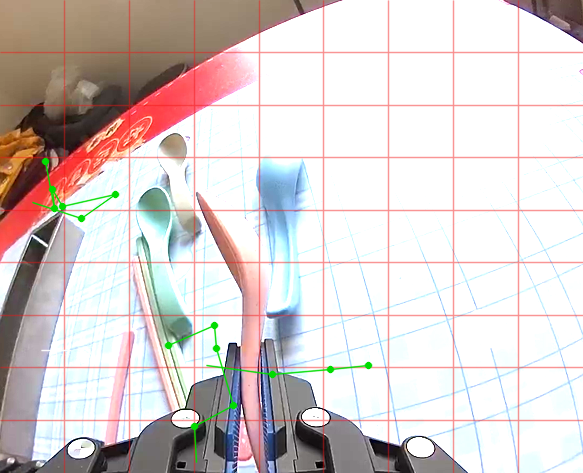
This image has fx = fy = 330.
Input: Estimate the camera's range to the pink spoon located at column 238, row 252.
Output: Around 115 millimeters.
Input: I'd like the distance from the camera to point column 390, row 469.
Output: 58 millimeters from the camera.
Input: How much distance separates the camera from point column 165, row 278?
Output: Somewhere near 208 millimeters.
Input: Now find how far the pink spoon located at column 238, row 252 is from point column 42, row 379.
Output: roughly 277 millimeters
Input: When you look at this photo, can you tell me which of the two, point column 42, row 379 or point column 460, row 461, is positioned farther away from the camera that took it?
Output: Point column 42, row 379, by depth.
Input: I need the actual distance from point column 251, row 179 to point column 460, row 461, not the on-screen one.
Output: roughly 233 millimeters
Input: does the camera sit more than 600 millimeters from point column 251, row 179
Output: No
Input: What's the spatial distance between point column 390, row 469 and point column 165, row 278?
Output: They're about 185 millimeters apart.
